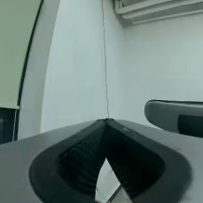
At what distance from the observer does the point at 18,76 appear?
736 mm

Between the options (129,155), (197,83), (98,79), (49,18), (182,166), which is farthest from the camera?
(197,83)

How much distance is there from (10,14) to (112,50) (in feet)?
3.893

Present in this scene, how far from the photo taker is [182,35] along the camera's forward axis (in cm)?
163.0

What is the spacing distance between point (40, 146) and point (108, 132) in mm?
53

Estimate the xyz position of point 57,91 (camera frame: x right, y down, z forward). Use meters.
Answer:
(-0.258, -0.049, 0.772)

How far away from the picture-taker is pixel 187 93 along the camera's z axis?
1634 millimetres

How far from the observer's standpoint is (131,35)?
196.9 centimetres

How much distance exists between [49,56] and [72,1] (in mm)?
527

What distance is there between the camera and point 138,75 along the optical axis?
6.267ft

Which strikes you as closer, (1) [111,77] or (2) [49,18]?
(2) [49,18]

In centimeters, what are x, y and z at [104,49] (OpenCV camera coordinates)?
(2.9, -54.4, 132.8)

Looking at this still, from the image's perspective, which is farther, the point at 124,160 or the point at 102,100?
the point at 102,100

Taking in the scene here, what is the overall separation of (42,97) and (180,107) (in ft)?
2.273

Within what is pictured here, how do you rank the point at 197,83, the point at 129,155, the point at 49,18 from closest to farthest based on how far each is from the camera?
the point at 129,155, the point at 49,18, the point at 197,83

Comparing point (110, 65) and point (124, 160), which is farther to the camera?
point (110, 65)

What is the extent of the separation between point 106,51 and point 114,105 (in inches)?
24.35

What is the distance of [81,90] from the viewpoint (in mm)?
987

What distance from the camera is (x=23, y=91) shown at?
78.8 centimetres

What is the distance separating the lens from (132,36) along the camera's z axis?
6.439 feet

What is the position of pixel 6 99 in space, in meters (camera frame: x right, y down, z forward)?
(-0.535, 0.021, 0.689)

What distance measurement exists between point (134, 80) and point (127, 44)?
60.7 centimetres

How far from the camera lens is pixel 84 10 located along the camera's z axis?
0.968 meters
